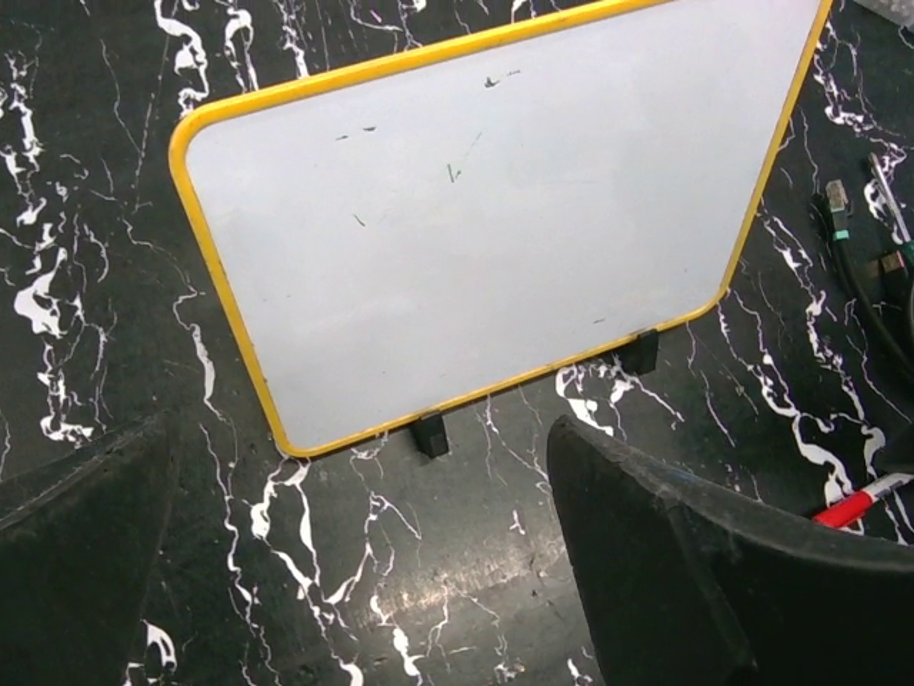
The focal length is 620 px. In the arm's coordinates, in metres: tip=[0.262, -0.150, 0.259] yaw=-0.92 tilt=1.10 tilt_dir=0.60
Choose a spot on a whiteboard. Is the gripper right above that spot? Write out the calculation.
Whiteboard: pixel (469, 200)
Spot straight below the gripper: (326, 461)
Offset right in the picture ≈ 0.058 m
Offset up in the picture ≈ 0.112 m
Picture right, in the arm's axes = (cos(yaw), sin(yaw)) = (cos(-0.92), sin(-0.92)) = (0.606, -0.796)
Picture up, in the arm's axes = (-sin(yaw), cos(yaw)) = (0.796, 0.606)
Move = offset right × picture right + offset up × picture up = 0.058 × (0.606, -0.796) + 0.112 × (0.796, 0.606) = (0.124, 0.022) m
Target = tip + move = (0.262, -0.150) + (0.124, 0.022) = (0.386, -0.128) m
Distance to move = √(0.124² + 0.022²) = 0.126 m
Lined up (within 0.02 m)? 0.126 ≥ 0.02, so no
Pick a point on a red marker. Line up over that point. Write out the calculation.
Red marker: pixel (851, 508)
Spot straight below the gripper: (326, 461)
Offset right in the picture ≈ 0.348 m
Offset up in the picture ≈ -0.029 m
Picture right, in the arm's axes = (cos(yaw), sin(yaw)) = (cos(-0.92), sin(-0.92)) = (0.606, -0.796)
Picture up, in the arm's axes = (-sin(yaw), cos(yaw)) = (0.796, 0.606)
Move = offset right × picture right + offset up × picture up = 0.348 × (0.606, -0.796) + (-0.029) × (0.796, 0.606) = (0.188, -0.295) m
Target = tip + move = (0.262, -0.150) + (0.188, -0.295) = (0.450, -0.445) m
Distance to move = √(0.188² + (-0.295)²) = 0.350 m
Lined up before moving (within 0.02 m)? 0.350 ≥ 0.02, so no
